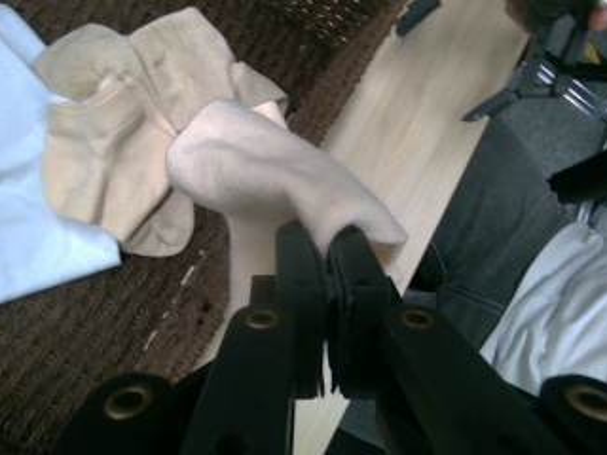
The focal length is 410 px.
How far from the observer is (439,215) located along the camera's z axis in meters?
0.39

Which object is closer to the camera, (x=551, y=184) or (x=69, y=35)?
(x=69, y=35)

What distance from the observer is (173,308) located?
288mm

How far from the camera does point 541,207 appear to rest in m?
0.50

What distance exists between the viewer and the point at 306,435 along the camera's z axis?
0.33 meters

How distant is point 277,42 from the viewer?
0.34 m

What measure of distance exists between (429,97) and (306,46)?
0.13 metres

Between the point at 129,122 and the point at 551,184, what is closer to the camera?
the point at 129,122

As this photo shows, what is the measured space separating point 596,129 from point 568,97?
15.3 centimetres

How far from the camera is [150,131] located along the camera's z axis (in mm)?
274

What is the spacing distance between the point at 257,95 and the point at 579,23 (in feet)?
0.75

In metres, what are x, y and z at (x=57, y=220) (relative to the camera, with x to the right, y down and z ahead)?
(-0.166, -0.004, 0.267)

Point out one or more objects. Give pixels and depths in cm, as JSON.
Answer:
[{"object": "white cloth", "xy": [8, 201], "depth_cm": 26.1}, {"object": "pale pink sock", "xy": [274, 175], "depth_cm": 11.7}, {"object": "tan sock", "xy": [114, 143], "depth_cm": 25.2}]

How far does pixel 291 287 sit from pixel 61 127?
0.25 metres

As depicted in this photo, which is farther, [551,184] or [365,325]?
[551,184]

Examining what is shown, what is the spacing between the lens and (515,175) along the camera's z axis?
49.2 centimetres

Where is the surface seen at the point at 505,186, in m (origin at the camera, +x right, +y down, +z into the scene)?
(0.231, -0.047, 0.487)

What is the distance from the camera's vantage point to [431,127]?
0.39 m
